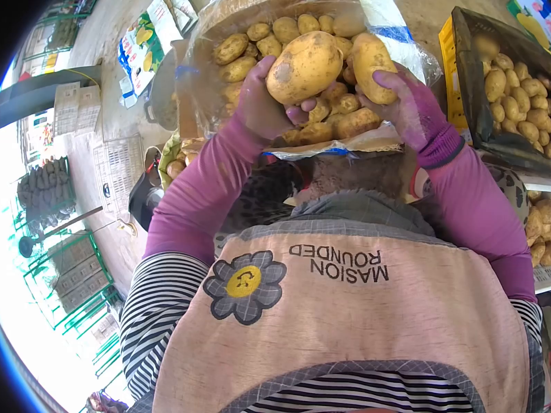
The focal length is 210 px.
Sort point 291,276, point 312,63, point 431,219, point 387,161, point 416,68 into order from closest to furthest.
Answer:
point 291,276, point 312,63, point 416,68, point 431,219, point 387,161

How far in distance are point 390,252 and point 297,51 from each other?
0.739ft

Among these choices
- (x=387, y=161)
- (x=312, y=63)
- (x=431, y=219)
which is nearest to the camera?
(x=312, y=63)

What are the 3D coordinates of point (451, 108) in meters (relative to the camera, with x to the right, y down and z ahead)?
(0.519, -0.309, 0.421)

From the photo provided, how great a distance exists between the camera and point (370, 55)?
0.611 ft

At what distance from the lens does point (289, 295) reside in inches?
5.48

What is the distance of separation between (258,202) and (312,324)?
0.358 m

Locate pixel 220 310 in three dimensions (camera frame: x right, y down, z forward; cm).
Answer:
(-4.2, 7.5, 13.7)

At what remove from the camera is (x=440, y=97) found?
44.3 cm

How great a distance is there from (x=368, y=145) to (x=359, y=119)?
130 mm

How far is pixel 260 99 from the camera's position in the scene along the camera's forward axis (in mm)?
256

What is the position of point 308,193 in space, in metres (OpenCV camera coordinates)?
(0.117, -0.046, 0.758)

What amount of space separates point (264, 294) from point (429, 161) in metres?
0.233

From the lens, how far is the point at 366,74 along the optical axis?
20.9 cm

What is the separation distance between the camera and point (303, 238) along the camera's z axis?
18.8 centimetres

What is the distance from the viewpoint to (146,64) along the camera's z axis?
793mm

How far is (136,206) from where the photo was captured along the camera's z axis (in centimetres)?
89.9

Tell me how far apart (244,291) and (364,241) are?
0.373 feet

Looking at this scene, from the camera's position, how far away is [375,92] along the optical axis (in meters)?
0.220

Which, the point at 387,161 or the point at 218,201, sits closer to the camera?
the point at 218,201

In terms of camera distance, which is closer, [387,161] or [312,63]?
[312,63]

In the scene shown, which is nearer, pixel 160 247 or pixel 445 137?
pixel 445 137

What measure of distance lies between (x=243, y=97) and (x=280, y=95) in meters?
0.052
